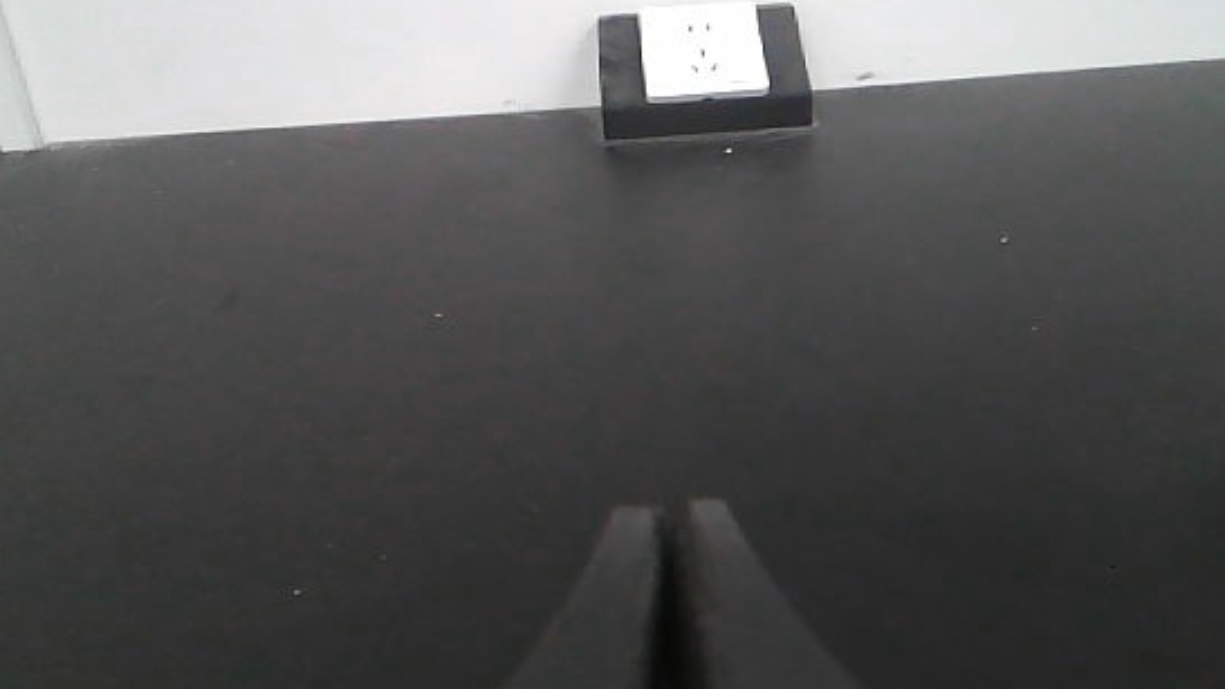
[request] For a two-finger grasp, how wide is the wall socket at pixel column 703, row 52? Tell me briefly.
[reply] Maybe 8.4 centimeters.
[request] In this picture, how far from the camera is the wall socket at pixel column 703, row 52? Answer in a sentence.
[reply] The wall socket at pixel column 703, row 52 sits about 77.4 centimeters away.
